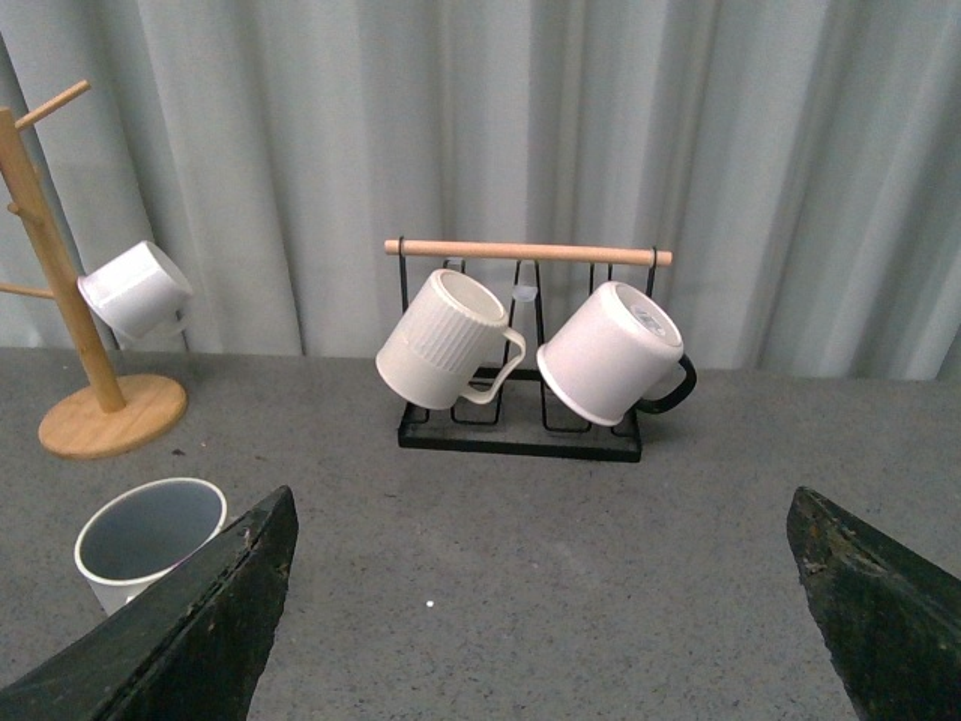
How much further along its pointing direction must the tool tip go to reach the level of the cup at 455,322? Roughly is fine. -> Roughly 14 inches.
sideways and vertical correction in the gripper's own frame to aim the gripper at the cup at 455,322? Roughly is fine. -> Go 1 inch left and 5 inches down.
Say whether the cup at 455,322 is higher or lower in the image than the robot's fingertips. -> The cup at 455,322 is higher in the image.
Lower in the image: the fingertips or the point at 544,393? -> The fingertips are lower in the image.
